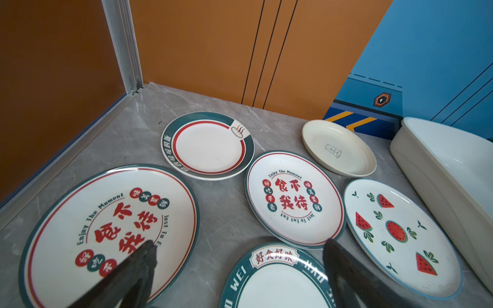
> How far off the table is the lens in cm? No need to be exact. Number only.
28
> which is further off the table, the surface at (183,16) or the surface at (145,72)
surface at (183,16)
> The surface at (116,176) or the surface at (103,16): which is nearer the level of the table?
surface at (116,176)
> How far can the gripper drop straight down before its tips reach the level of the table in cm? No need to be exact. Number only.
18
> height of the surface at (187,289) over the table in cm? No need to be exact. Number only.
0
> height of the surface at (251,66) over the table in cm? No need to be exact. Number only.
11
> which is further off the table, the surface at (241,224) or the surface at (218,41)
surface at (218,41)
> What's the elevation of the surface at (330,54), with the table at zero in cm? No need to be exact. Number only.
18
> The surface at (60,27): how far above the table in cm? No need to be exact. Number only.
15
